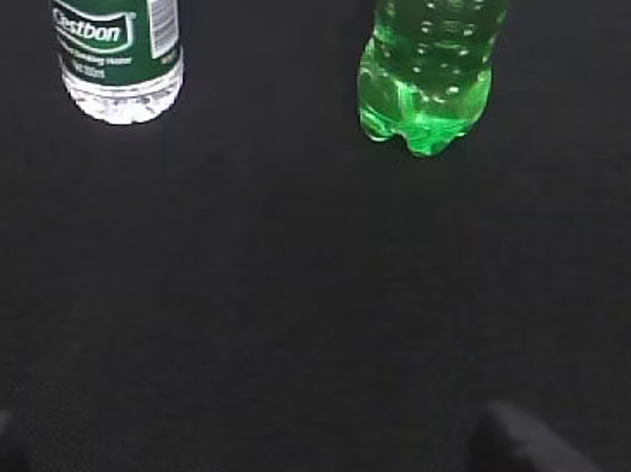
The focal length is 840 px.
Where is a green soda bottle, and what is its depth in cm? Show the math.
Position in the image: (445, 37)
Edge pixels: (372, 16), (495, 38)
Size in pixels = sqrt((495 - 372)**2 + (38 - 16)**2) = 125 px
Real size ~ 4.2 cm
Distance from the camera = focal length * real size / size in pixels = 840 * 4.2 / 125 = 28.2 cm
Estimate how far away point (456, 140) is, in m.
0.340
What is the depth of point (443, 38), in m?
0.279
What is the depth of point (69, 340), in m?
0.276
